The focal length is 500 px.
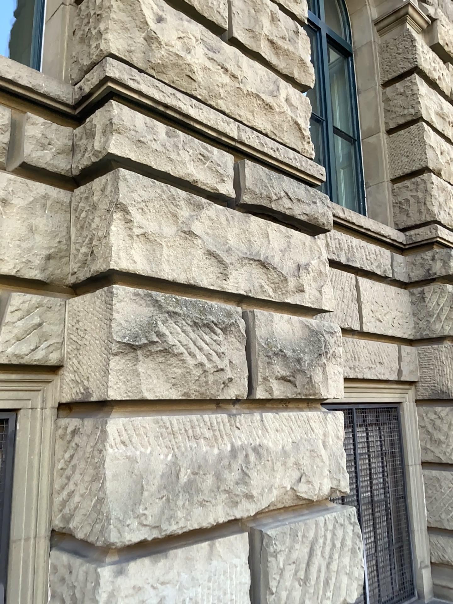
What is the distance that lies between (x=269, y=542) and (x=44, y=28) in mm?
2808

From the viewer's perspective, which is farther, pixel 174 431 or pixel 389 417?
pixel 389 417

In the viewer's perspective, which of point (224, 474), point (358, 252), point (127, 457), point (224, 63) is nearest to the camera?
point (127, 457)

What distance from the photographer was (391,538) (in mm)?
4012

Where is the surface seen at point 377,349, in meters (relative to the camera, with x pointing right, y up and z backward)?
(1.20, -0.43, -3.98)

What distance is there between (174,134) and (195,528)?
175 cm

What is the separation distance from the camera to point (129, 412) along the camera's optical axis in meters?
2.03

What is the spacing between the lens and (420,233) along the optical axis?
4.44 meters

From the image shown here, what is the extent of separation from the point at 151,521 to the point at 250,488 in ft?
1.76

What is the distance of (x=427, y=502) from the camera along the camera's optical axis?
409 cm

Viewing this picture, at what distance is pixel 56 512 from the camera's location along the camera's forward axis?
1963mm

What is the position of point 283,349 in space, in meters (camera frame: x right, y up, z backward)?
(0.29, -0.27, -2.51)

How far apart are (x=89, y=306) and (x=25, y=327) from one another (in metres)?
0.28

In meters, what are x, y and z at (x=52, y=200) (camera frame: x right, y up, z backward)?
(-0.77, 0.42, -2.23)

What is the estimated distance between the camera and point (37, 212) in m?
2.17

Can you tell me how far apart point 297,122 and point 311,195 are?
51 cm

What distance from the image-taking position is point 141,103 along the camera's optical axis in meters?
2.31

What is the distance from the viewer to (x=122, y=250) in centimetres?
204

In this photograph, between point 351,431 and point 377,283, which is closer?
point 351,431

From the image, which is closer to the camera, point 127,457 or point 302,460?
point 127,457

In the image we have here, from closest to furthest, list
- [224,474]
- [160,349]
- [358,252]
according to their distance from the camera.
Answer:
[160,349], [224,474], [358,252]

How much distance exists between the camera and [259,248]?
8.61ft

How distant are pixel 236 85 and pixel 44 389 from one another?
1916 millimetres
